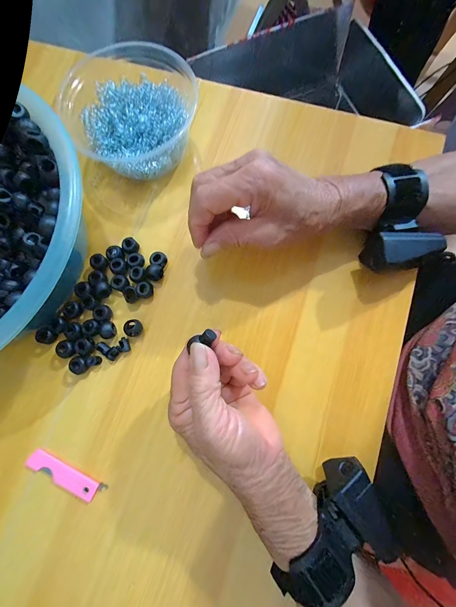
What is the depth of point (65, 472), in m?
0.232
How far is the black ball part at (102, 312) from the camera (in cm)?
26.0
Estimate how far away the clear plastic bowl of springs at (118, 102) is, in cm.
27.7
